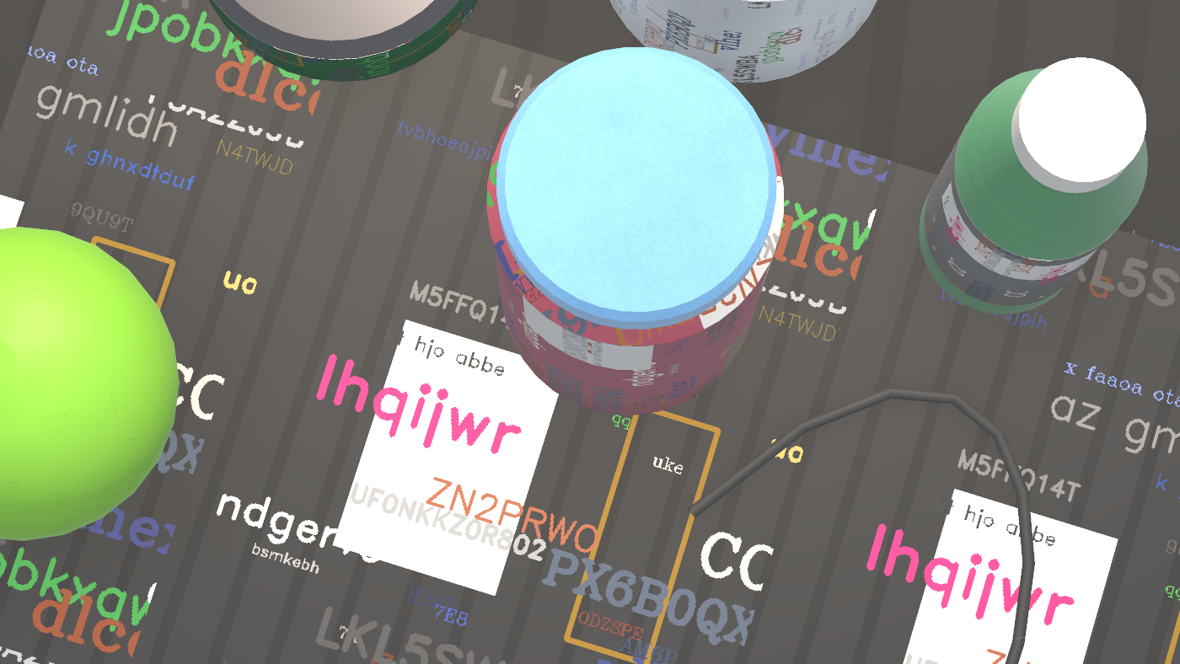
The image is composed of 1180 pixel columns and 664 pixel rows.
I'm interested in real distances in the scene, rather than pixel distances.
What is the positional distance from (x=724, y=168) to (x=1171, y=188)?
20.5 centimetres

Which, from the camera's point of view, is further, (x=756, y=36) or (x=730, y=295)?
(x=756, y=36)

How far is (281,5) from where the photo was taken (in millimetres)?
832

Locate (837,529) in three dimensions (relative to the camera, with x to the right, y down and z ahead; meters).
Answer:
(0.068, 0.055, 0.845)

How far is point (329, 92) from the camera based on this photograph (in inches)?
34.02

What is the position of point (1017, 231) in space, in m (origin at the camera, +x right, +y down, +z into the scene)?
(0.106, -0.025, 0.753)

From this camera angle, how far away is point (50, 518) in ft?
2.60

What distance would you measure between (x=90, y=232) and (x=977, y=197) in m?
0.26

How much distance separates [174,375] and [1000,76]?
0.25 meters

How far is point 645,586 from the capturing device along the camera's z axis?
0.84 m

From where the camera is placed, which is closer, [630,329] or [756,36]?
[630,329]

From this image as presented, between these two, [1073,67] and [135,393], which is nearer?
[1073,67]

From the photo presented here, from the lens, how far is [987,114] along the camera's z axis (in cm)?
75.3

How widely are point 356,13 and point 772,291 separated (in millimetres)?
139

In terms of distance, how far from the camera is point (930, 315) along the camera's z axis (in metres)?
0.85

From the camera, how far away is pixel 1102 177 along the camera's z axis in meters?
0.71

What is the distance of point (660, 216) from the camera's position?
0.70 metres

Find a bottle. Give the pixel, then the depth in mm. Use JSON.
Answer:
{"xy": [1035, 185], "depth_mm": 735}
